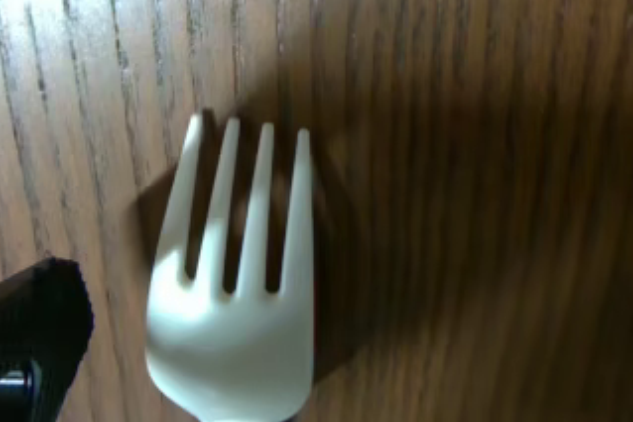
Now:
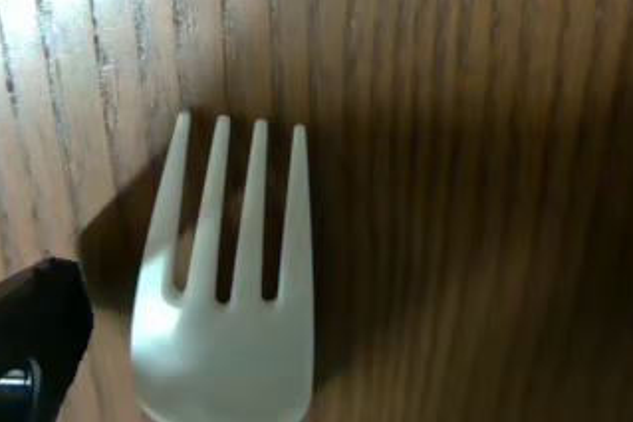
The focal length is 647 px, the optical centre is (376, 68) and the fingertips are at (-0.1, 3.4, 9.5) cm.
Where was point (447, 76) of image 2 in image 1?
[444, 86]
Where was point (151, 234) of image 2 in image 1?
[165, 228]
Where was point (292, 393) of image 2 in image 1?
[291, 377]
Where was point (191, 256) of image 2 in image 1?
[200, 250]
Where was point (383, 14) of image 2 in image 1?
[383, 27]
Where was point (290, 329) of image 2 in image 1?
[291, 323]
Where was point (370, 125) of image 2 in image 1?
[370, 130]
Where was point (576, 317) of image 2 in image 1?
[569, 318]
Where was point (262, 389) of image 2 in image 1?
[264, 377]
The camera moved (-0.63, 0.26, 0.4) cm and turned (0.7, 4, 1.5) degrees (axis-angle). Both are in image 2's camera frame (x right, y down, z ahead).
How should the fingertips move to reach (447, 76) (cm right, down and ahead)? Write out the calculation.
In image 1: (444, 86)
Lens distortion: small
With the camera's turn undone = (444, 86) rotated by (-0.7, -4, -1.5) degrees = (399, 93)
Disparity in x = 399 - 447 = -48 px
Pixels from centre = 399 - 376 = 23 px
Depth = (focal length * move right - pixels from centre * move ahead) / disparity = (647 * (-0.63) - 23 * 0.4) / (-48) = (-407.61 - 9.2) / (-48) = -416.81 / (-48) = 8.7 cm
Right of the camera = (x - centre x) * depth / focal length = (447 - 376) * 8.7 / 647 = 1.0 cm
Down from the camera = (y - centre y) * depth / focal length = (76 - 68) * 8.7 / 647 = 0.1 cm
From the fingertips = (right, down, depth) - fingertips = (1.0, 0.1, 8.7) - (-0.1, 3.4, 9.5) = (1.1, -3.3, -0.8) cm
Between the fingers? no
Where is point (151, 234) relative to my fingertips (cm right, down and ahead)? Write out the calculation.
In image 1: (165, 228)
Lens distortion: small
With the camera's turn undone = (165, 228) rotated by (-0.7, -4, -1.5) degrees = (118, 247)
Disparity in x = 118 - 151 = -33 px
Pixels from centre = 118 - 376 = -258 px
Depth = (focal length * move right - pixels from centre * move ahead) / disparity = (647 * (-0.63) - (-258) * 0.4) / (-33) = (-407.61 - (-103.2)) / (-33) = -304.41 / (-33) = 9.2 cm
Right of the camera = (x - centre x) * depth / focal length = (151 - 376) * 9.2 / 647 = -3.2 cm
Down from the camera = (y - centre y) * depth / focal length = (234 - 68) * 9.2 / 647 = 2.4 cm
From the fingertips = (right, down, depth) - fingertips = (-3.2, 2.4, 9.2) - (-0.1, 3.4, 9.5) = (-3.1, -1.0, -0.3) cm
Between the fingers? maybe
